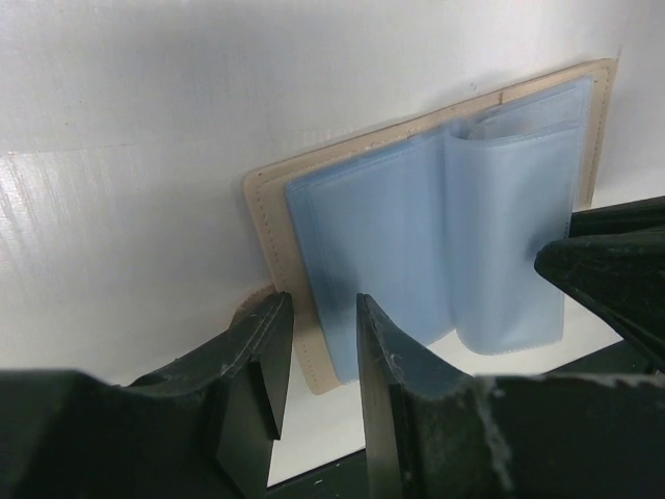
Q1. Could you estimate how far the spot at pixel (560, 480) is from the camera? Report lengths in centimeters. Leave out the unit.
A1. 2.9

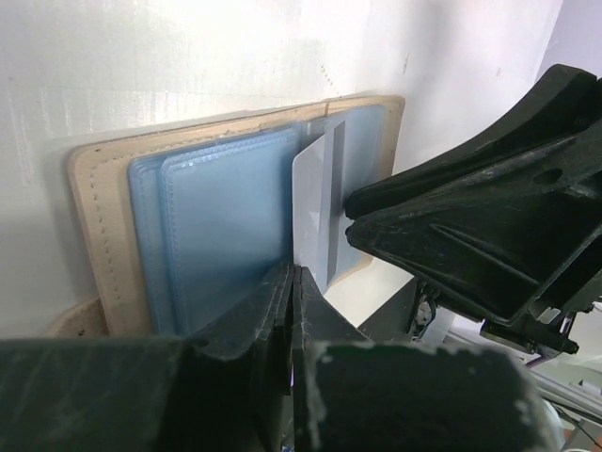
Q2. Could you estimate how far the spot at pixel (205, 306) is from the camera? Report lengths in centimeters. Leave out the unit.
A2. 12.9

